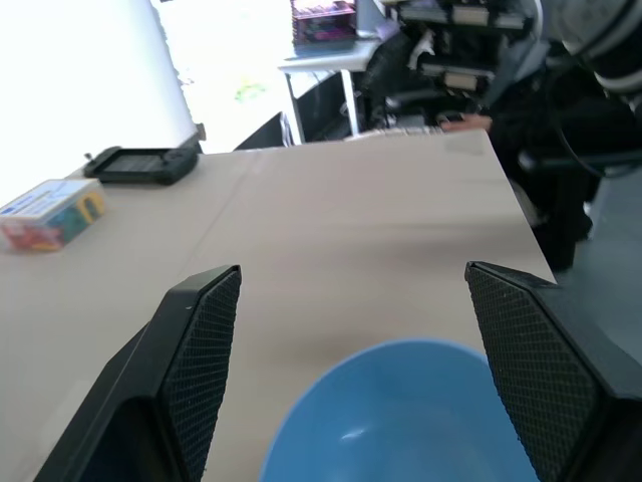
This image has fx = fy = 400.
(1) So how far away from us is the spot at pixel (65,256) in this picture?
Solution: Approx. 53.3 cm
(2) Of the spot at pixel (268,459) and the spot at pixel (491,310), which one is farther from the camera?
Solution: The spot at pixel (268,459)
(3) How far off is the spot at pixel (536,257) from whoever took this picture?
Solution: Approx. 37.2 cm
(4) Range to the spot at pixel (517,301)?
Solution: Approx. 7.9 cm
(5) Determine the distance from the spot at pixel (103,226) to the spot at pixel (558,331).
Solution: Approx. 64.0 cm
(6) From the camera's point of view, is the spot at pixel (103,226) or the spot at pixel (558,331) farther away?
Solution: The spot at pixel (103,226)
